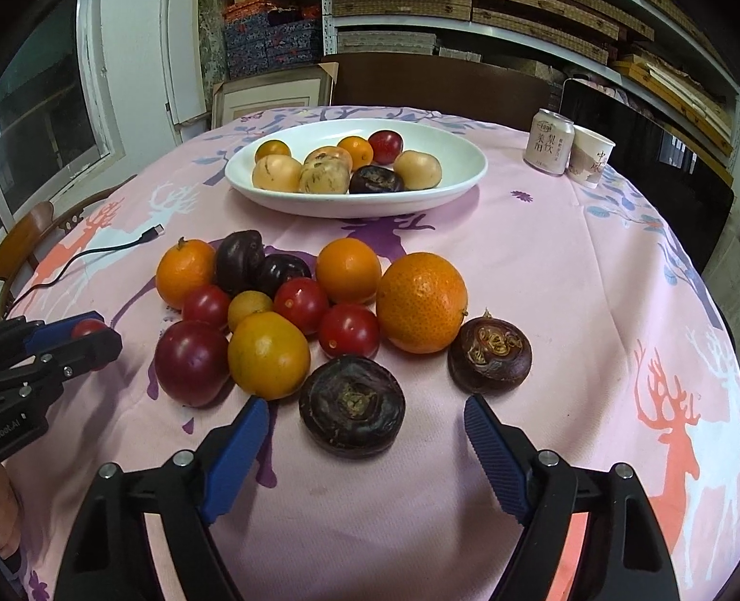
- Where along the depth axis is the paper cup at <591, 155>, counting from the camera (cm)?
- 29.3 cm
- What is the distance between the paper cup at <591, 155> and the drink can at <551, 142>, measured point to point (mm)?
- 68 mm
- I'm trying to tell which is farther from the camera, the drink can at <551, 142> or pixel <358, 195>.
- The drink can at <551, 142>
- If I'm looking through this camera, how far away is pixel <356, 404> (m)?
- 0.108 m
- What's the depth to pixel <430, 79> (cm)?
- 86.1 cm
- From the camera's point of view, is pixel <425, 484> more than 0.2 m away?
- No
